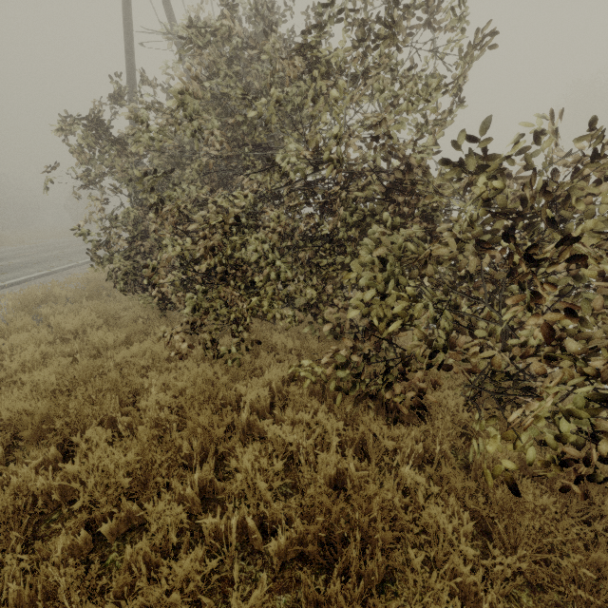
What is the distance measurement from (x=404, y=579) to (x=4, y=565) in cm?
307

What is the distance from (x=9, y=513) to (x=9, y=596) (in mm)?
684

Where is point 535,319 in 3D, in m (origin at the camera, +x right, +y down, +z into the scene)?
(1.54, 0.10, 2.02)

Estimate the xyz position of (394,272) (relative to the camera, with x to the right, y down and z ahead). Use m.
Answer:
(0.95, -0.33, 3.19)

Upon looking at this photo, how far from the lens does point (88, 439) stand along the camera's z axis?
364 centimetres

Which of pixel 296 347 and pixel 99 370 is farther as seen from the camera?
pixel 296 347

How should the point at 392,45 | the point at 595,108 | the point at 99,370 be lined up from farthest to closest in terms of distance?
1. the point at 595,108
2. the point at 99,370
3. the point at 392,45

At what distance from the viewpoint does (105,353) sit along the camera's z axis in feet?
18.4

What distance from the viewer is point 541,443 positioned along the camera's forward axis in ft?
10.2

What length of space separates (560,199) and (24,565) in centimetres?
549

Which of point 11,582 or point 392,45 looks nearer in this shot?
point 11,582

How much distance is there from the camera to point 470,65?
316 cm

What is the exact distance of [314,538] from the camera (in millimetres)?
2689

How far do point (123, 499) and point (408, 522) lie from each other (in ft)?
8.51

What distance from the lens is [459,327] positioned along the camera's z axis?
3559 mm

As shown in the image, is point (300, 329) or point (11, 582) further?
point (300, 329)

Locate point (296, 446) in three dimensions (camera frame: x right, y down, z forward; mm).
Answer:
(-82, 1650, 3508)

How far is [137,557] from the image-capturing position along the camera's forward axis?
2359 mm

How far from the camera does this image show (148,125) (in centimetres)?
389

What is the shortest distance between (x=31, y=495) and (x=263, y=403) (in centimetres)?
249

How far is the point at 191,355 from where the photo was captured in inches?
217

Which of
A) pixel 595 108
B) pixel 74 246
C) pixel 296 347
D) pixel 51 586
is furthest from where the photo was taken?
pixel 595 108
